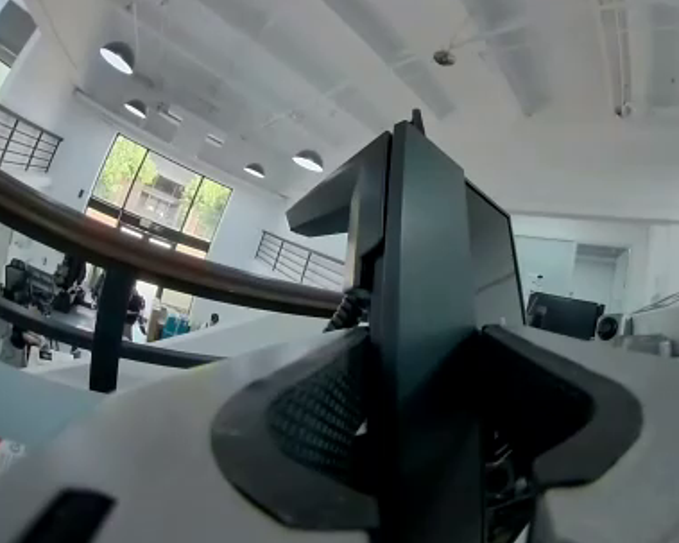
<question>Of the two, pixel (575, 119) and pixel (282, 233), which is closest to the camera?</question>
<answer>Pixel (575, 119).</answer>
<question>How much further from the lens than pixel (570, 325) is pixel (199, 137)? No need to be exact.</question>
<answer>~4.5 m.</answer>
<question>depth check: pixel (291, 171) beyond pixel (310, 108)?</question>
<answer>Yes.</answer>
